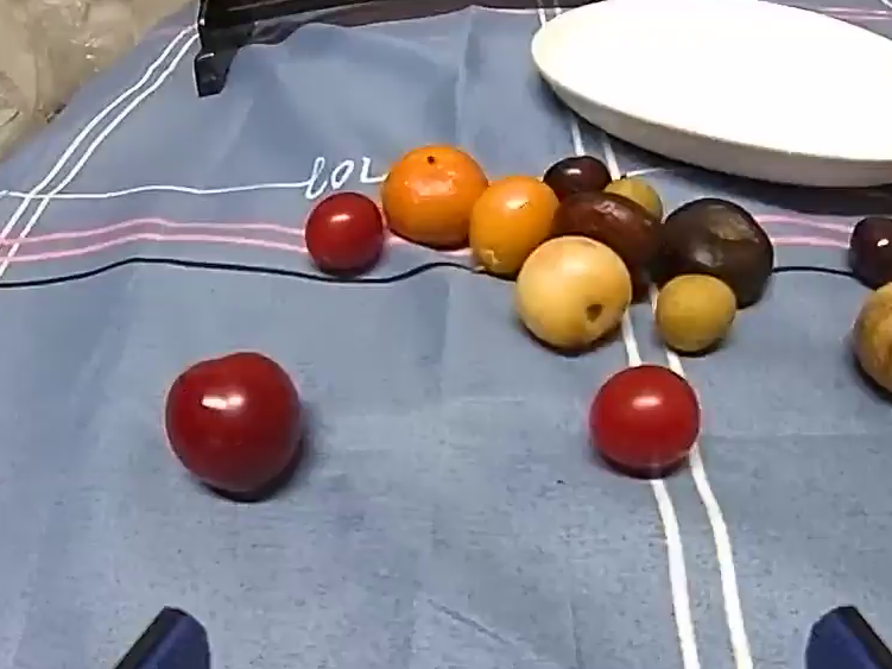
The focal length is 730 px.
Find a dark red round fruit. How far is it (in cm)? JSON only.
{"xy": [232, 412], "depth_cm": 19.3}
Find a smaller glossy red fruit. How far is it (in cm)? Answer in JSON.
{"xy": [647, 417], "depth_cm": 20.1}
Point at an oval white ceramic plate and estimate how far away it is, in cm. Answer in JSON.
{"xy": [733, 84], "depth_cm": 39.8}
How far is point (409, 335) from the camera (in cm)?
25.8
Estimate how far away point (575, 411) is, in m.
0.231
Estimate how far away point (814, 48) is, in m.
0.423
